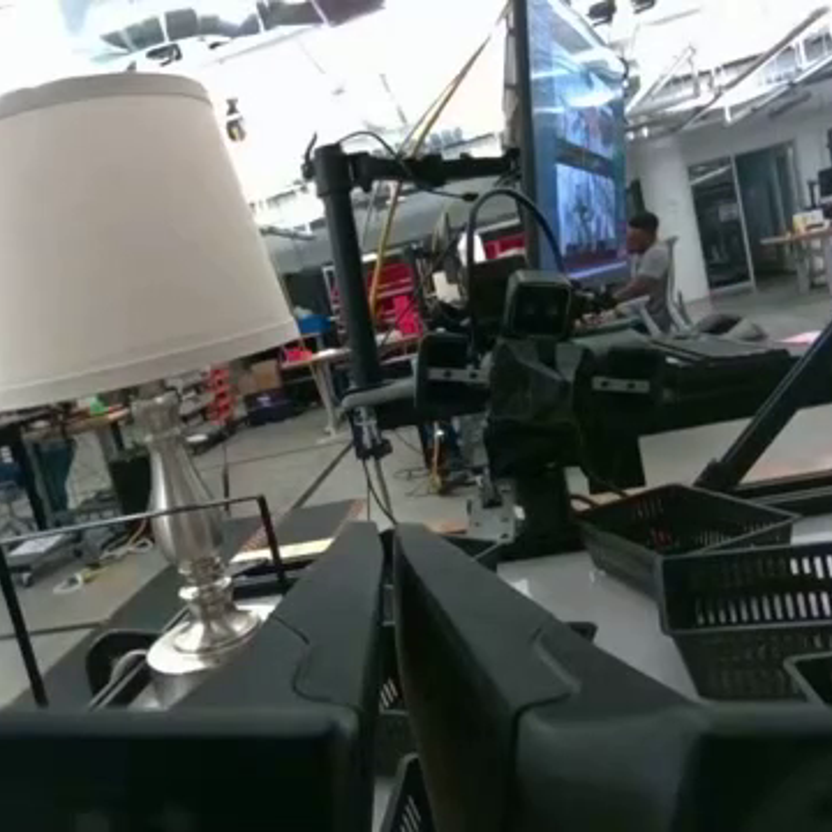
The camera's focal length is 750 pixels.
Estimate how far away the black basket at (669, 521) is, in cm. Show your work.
Real span ≈ 11.8 cm
Edge pixels: (594, 561), (759, 506)
Apparent span = √((759 − 594)² + (561 − 506)²) = 174 px
Depth = focal length × real span ÷ apparent span = 750 × 11.8 ÷ 174 = 50.9 cm
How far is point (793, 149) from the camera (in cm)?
399.5
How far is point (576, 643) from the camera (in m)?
0.07
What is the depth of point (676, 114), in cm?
410.3
